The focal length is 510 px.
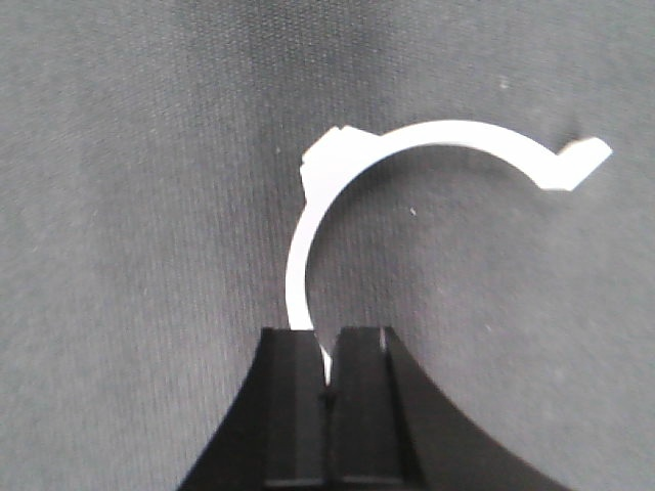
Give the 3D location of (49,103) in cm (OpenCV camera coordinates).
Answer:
(-10.3, -4.7, 19.1)

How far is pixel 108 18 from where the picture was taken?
188 millimetres

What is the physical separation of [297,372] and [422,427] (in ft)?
0.087

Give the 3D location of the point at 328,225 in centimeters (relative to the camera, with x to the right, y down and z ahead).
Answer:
(0.1, -0.1, 19.6)

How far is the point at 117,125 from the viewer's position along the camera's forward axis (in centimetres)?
19.2

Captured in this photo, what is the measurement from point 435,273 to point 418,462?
138 millimetres

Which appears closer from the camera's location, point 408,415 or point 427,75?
point 408,415

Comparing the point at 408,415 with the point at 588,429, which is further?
the point at 588,429

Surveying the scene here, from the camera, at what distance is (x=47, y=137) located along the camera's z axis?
19.2cm

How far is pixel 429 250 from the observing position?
0.647 ft

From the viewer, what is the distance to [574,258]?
19.8 cm

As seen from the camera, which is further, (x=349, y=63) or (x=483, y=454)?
(x=349, y=63)

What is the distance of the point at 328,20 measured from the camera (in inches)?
7.44

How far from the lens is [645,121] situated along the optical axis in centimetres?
19.4

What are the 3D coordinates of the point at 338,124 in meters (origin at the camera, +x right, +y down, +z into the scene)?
(0.004, -0.040, 0.192)

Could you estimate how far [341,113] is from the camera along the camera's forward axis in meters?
0.192

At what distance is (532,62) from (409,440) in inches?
6.54

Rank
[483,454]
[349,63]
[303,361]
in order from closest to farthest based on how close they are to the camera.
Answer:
[483,454] → [303,361] → [349,63]

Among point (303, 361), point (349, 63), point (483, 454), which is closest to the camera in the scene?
point (483, 454)

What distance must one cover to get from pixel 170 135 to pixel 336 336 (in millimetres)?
100

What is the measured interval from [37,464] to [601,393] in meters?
0.227

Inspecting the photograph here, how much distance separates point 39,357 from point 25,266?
3.6 centimetres

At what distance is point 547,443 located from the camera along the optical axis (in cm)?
20.4
